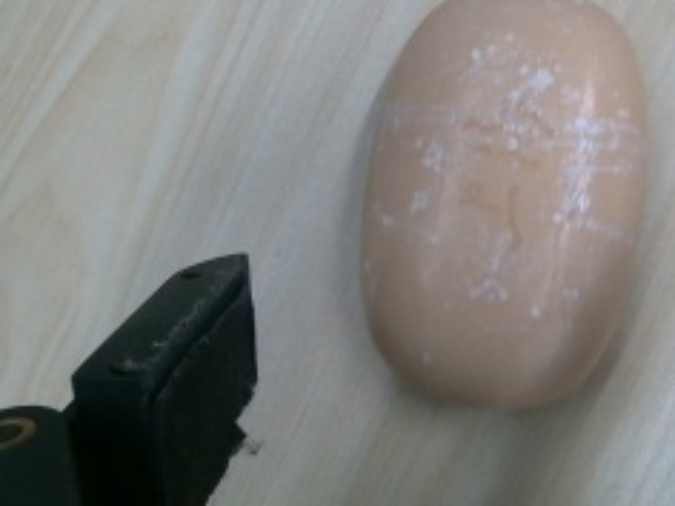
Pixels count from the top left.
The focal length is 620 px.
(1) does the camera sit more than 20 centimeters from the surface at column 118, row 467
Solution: no
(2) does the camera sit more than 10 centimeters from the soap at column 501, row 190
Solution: yes
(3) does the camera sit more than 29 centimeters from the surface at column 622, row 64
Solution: no
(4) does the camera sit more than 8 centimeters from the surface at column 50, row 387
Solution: yes
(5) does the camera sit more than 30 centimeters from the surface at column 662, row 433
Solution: no
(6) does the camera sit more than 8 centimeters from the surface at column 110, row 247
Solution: yes
